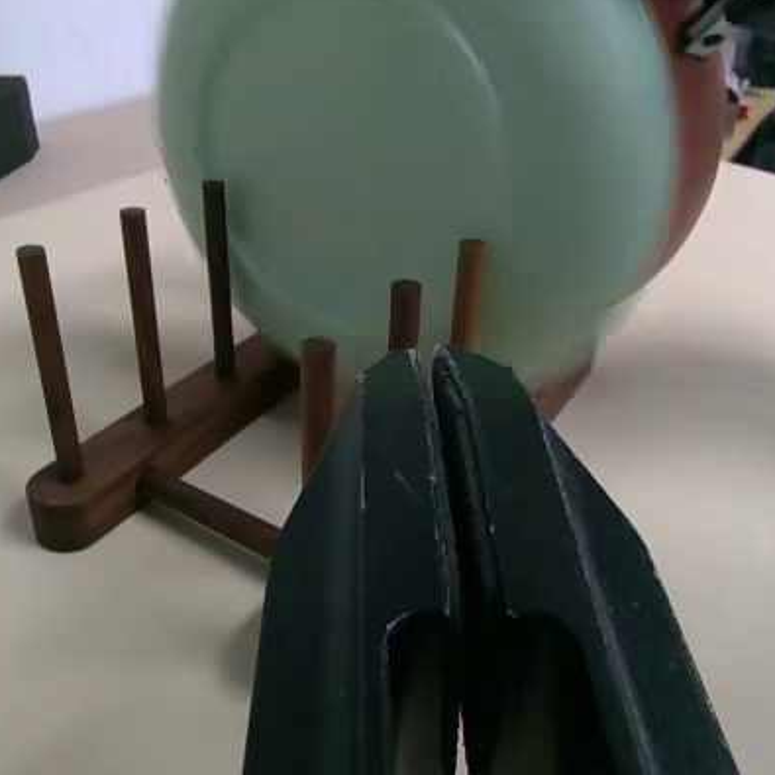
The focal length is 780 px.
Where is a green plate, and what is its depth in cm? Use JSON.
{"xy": [414, 63], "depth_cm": 22.2}
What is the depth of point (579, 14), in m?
0.20
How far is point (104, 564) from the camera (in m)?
0.23
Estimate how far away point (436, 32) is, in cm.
21.4
